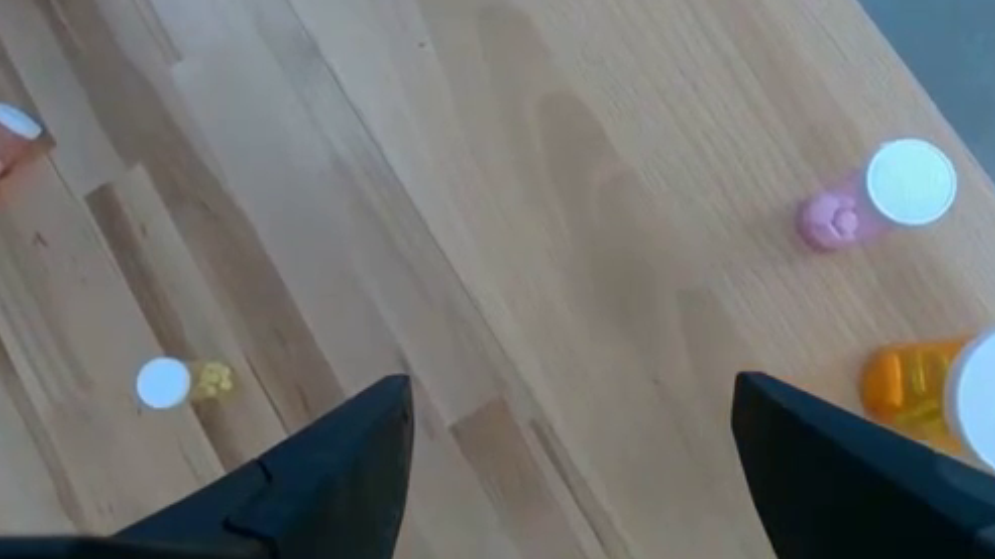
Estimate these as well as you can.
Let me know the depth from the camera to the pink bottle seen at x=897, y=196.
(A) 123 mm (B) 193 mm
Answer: B
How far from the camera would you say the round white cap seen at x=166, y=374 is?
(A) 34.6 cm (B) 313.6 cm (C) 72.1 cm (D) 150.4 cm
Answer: A
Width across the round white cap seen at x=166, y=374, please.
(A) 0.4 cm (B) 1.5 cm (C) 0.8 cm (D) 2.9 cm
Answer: D
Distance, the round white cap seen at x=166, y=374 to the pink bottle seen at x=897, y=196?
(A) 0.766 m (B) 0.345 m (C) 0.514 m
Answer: B
